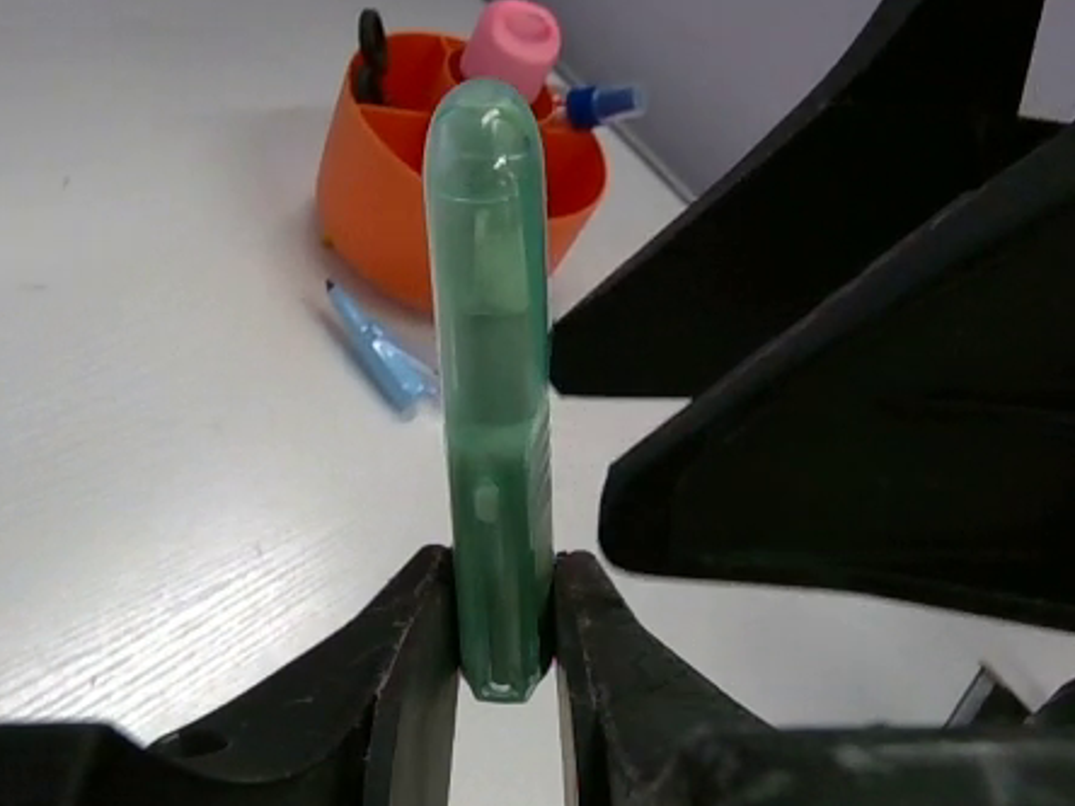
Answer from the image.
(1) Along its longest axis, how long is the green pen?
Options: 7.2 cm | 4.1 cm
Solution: 7.2 cm
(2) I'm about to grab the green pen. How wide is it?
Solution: 1.1 cm
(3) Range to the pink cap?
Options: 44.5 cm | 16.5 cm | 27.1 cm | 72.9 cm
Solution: 44.5 cm
